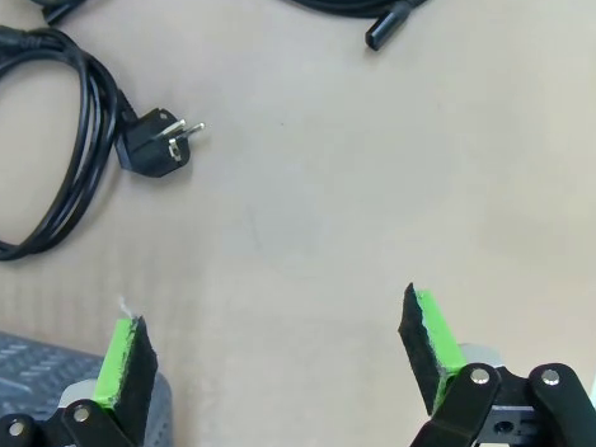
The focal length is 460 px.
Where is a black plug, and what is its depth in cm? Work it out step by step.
Pixel: (151, 144)
Edges: (144, 175), (168, 112)
Apparent span = sqrt((168 - 144)^2 + (175 - 112)^2) = 67 px
Physical span ≈ 4.0 cm
Distance = focal length * physical span / apparent span = 460 * 4.0 / 67 = 27.5 cm
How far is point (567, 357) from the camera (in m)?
0.275
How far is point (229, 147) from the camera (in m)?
0.280
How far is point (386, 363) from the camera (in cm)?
28.0
